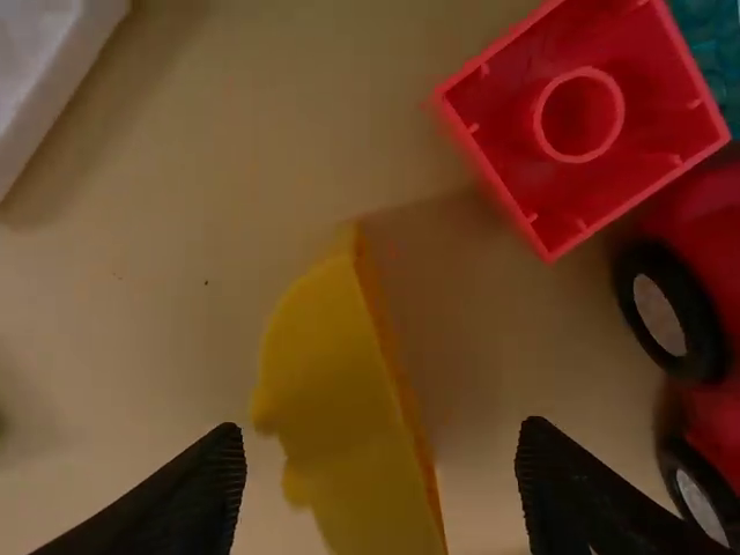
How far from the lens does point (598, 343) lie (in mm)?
98

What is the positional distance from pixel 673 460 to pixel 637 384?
0.065 feet

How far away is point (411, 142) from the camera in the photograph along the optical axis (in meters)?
0.087

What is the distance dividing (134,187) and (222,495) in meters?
0.062

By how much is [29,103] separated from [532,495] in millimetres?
115

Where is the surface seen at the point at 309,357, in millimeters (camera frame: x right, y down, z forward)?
(-10, 11, 64)

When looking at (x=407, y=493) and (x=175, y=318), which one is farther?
(x=175, y=318)

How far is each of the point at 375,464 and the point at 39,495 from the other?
0.322 feet

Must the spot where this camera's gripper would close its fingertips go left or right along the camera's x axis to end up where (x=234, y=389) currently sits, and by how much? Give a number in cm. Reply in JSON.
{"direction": "left", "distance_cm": 3.4}

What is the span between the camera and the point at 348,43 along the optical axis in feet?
0.270

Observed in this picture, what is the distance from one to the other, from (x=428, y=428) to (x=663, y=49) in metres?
0.085

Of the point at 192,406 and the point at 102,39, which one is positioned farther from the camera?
the point at 192,406

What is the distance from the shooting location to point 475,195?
91 millimetres

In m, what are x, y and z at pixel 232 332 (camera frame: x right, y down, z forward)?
(-0.032, 0.011, 0.098)

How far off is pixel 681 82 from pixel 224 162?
0.260ft

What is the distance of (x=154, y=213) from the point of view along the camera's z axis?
0.301ft

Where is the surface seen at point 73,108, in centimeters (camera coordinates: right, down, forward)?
(-5.9, -3.4, 8.6)

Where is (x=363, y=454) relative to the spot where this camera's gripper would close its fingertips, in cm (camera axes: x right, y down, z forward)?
(-0.3, -0.8, -2.7)

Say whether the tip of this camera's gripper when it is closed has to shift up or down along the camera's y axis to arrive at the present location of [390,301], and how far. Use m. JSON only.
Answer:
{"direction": "up", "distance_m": 0.030}

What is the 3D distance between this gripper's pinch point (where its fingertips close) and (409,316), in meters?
0.028

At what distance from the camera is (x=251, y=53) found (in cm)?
8.3

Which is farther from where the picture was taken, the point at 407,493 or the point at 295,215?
the point at 295,215

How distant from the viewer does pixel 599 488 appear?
0.064m

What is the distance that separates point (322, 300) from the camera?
0.063 metres

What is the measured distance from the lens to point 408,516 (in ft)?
0.233
